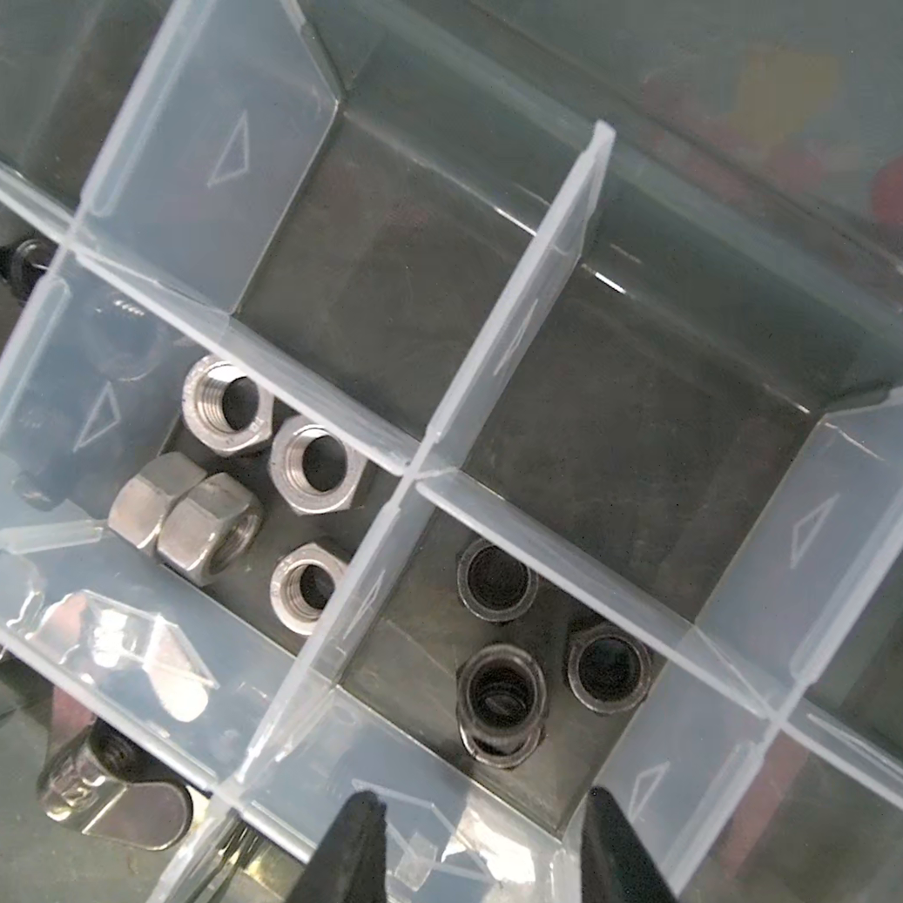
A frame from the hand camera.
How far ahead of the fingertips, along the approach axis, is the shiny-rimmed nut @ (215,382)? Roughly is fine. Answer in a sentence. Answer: The remaining forward travel before the fingers are even with the shiny-rimmed nut @ (215,382) is 87 mm.
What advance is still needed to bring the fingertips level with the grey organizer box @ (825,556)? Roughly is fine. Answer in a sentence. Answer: In the gripper's forward direction, the gap from the tips to the grey organizer box measures 31 mm.
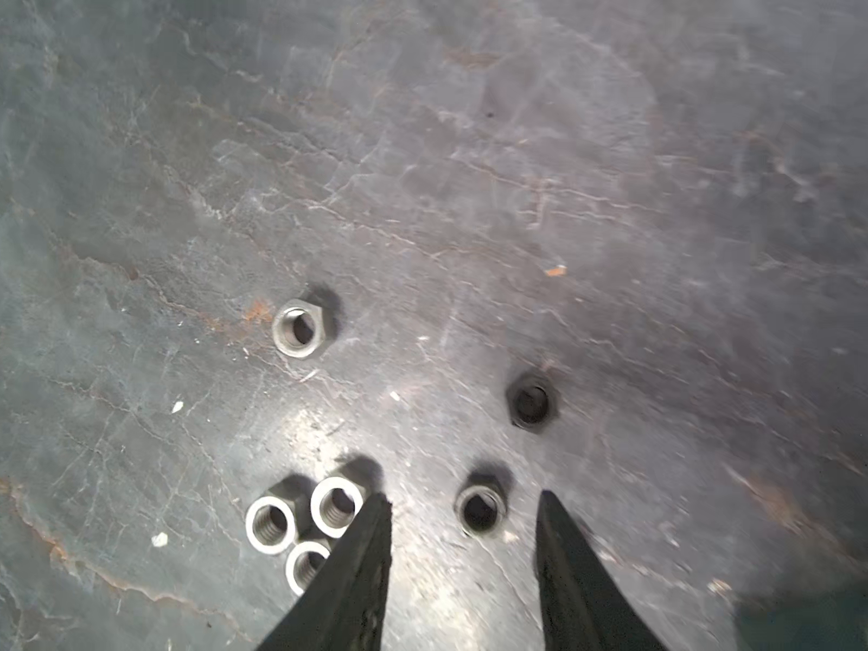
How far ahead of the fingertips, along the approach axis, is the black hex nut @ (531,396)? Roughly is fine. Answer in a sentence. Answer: The remaining forward travel before the fingers are even with the black hex nut @ (531,396) is 64 mm.
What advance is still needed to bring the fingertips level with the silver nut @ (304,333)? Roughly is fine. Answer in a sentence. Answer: In the gripper's forward direction, the gap from the tips to the silver nut @ (304,333) measures 87 mm.
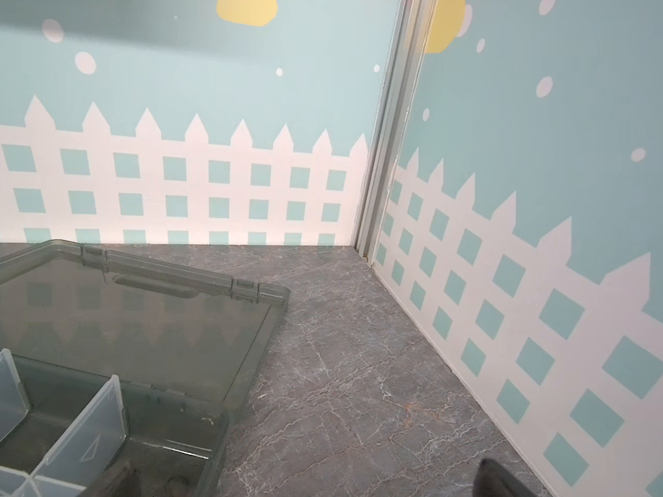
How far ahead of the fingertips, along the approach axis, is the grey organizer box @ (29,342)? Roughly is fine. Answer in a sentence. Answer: The remaining forward travel before the fingers are even with the grey organizer box is 186 mm.
